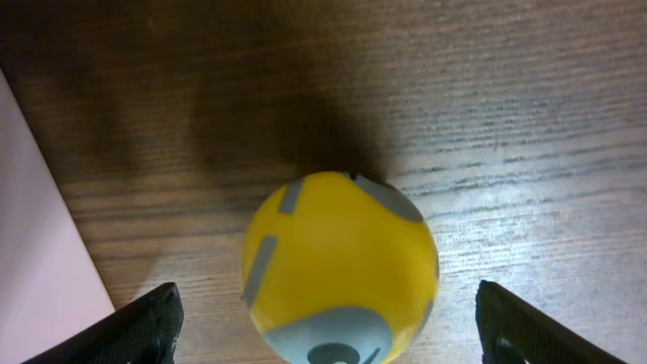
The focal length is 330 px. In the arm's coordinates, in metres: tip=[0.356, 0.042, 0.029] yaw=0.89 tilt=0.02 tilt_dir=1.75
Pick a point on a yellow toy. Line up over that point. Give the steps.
Yellow toy: pixel (340, 257)
Spot straight below the gripper: (319, 301)
Offset right in the picture ≈ 0.004 m
Offset up in the picture ≈ 0.022 m
Picture right, in the arm's axes = (cos(yaw), sin(yaw)) = (cos(0.89), sin(0.89)) = (0.629, 0.777)
Picture up, in the arm's axes = (-sin(yaw), cos(yaw)) = (-0.777, 0.629)
Move = offset right × picture right + offset up × picture up = 0.004 × (0.629, 0.777) + 0.022 × (-0.777, 0.629) = (-0.015, 0.017) m
Goal = tip + move = (0.356, 0.042) + (-0.015, 0.017) = (0.341, 0.059) m
Distance to move = √((-0.015)² + 0.017²) = 0.023 m
Lined up before moving (within 0.02 m)? 0.023 ≥ 0.02, so no
